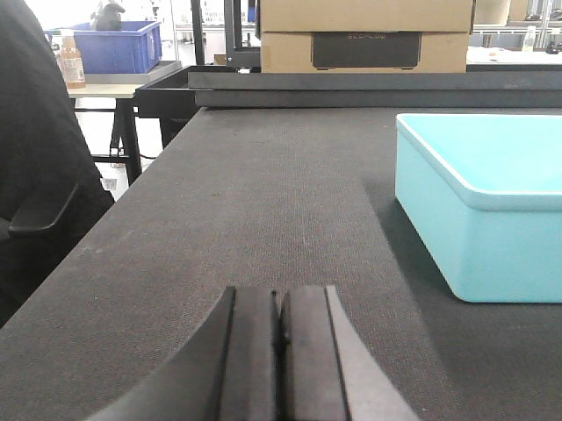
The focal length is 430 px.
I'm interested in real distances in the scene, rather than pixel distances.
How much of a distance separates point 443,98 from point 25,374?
95.3 centimetres

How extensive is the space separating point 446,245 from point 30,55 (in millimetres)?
937

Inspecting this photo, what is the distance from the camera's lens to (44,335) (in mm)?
323

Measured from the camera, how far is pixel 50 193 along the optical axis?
843 millimetres

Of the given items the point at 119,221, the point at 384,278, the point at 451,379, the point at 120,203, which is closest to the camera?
the point at 451,379

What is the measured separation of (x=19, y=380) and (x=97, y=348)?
49 mm

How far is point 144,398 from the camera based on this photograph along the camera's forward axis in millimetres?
69

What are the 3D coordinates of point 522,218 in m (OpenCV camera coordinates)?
(0.177, 0.020, 0.309)

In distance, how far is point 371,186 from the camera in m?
0.57

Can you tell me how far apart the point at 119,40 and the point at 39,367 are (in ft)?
4.80

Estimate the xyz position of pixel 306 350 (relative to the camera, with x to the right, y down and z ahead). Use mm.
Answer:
(7, 30, 83)

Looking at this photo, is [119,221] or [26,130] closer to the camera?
[119,221]

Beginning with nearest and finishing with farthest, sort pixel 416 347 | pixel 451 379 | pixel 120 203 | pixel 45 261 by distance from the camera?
pixel 451 379
pixel 416 347
pixel 120 203
pixel 45 261

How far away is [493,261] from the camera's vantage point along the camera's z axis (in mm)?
326

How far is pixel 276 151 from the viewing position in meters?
0.72

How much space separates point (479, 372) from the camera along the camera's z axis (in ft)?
0.93

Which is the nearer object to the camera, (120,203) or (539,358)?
(539,358)

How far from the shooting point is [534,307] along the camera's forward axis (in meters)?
0.34

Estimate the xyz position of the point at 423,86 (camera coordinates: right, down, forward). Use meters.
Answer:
(0.342, -0.234, 0.978)

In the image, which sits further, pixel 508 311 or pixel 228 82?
pixel 228 82

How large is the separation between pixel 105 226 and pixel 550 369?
424 mm

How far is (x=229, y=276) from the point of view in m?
0.39

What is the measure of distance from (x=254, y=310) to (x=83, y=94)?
1.51 metres
